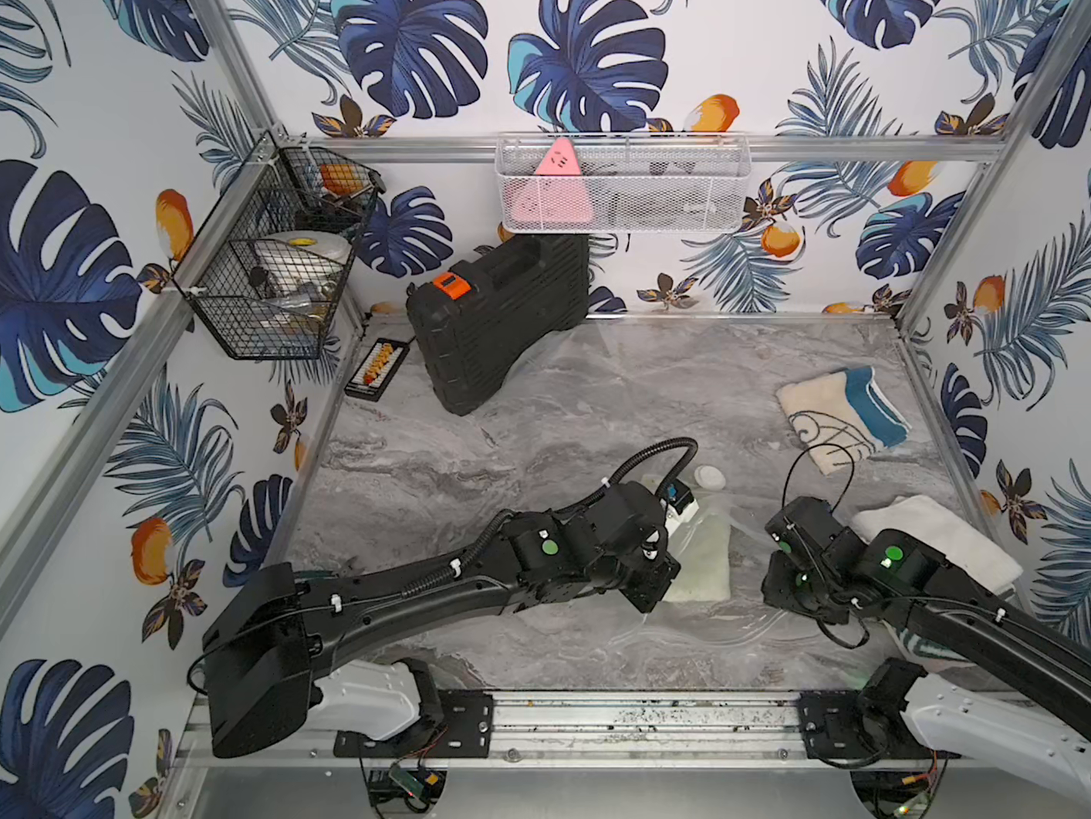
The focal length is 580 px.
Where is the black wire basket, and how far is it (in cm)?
(264, 277), 85.7 cm
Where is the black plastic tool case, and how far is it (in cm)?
(474, 322), 91.1 cm
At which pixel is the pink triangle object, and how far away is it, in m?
(555, 194), 0.909 m
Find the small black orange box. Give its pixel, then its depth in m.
(373, 379), 1.111 m
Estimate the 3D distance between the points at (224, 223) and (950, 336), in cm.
126.2
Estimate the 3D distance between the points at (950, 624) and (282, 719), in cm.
55.0
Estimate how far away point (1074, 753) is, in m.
0.500
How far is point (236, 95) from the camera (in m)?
0.860
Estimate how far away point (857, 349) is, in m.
1.188
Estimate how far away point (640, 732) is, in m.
0.766
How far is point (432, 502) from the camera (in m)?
0.973
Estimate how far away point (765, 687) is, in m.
0.796
